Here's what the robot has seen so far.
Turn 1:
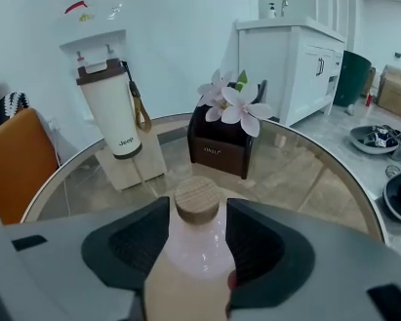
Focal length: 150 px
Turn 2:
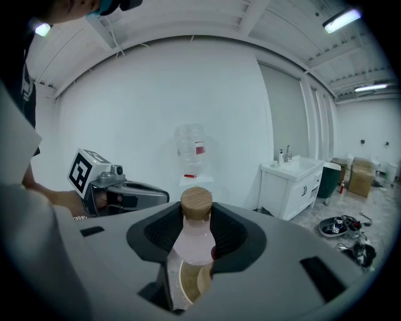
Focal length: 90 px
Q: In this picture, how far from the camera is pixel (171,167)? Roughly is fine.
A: 1.04 m
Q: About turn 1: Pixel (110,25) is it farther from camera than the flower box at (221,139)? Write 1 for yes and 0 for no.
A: 1
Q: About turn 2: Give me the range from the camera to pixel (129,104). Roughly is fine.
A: 0.89 m
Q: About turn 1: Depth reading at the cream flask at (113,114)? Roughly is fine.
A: 0.22 m
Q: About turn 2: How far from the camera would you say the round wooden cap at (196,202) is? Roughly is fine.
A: 0.09 m
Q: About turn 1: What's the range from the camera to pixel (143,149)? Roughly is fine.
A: 0.32 m
